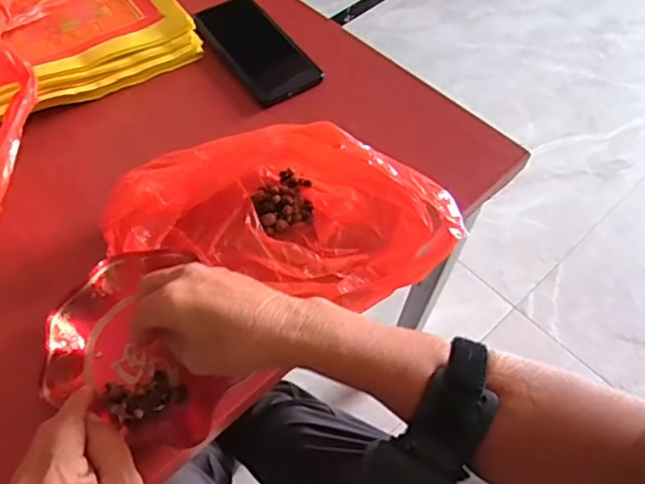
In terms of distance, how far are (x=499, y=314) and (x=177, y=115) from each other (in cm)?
74.2

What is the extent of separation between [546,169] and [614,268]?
25.2 centimetres

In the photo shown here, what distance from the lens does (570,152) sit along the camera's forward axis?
4.148 feet

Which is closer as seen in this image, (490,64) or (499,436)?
(499,436)

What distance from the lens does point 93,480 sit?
0.31m

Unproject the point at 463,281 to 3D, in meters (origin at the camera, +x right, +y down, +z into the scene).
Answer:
(0.263, 0.074, 1.064)

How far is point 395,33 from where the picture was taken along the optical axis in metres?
1.48

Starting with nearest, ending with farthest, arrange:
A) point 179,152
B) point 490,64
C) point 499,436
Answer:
1. point 499,436
2. point 179,152
3. point 490,64

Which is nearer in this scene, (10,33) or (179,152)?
(179,152)

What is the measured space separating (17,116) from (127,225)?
13.1cm

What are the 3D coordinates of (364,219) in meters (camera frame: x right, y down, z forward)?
(0.034, -0.019, 0.458)

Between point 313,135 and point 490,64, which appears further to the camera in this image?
point 490,64

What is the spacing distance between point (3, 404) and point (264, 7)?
47.0 cm

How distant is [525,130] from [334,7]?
0.62 metres

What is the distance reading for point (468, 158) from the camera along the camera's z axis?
0.50 meters

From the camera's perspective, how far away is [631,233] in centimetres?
112.7

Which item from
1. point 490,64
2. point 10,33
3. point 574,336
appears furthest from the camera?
point 490,64

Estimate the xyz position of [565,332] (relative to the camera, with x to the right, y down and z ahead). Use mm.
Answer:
(432, 160, 1028)

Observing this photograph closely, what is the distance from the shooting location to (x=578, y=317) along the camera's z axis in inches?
41.29

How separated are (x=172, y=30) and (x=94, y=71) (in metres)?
0.09

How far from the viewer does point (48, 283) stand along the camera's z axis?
42.7 centimetres

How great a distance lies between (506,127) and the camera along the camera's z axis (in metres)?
1.34

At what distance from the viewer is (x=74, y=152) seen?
492mm
